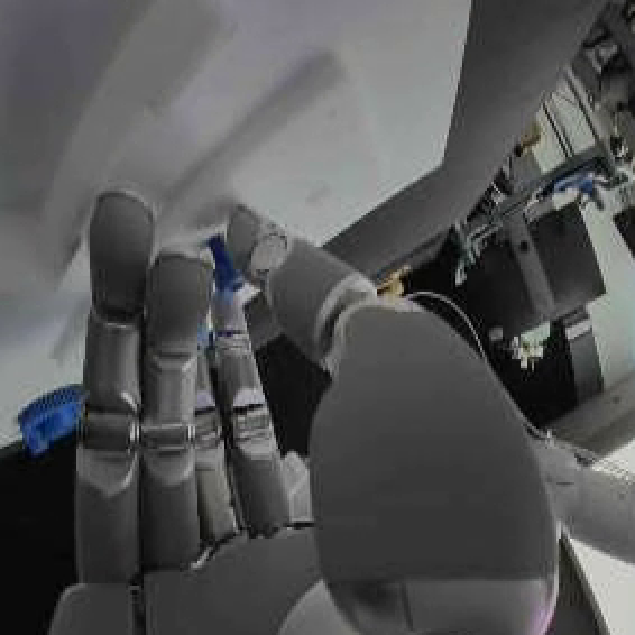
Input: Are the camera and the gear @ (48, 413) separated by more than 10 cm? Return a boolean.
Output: true
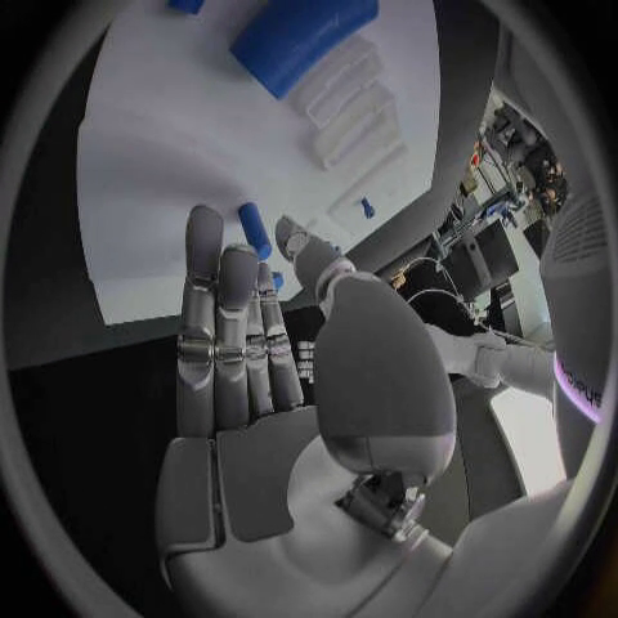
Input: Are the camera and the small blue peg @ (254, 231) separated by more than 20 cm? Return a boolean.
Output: false
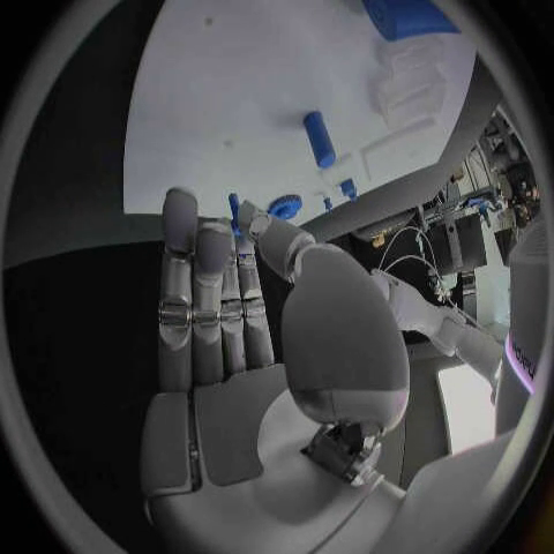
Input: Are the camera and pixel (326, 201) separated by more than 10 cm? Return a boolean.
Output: true
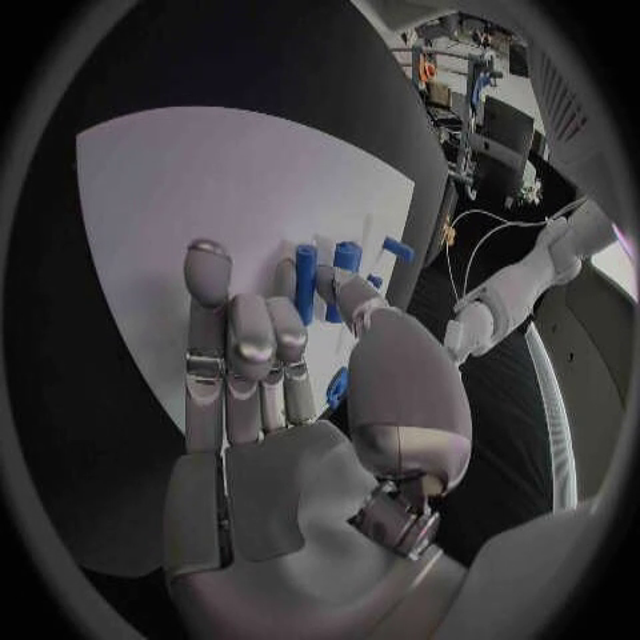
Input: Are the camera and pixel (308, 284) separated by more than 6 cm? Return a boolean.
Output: true
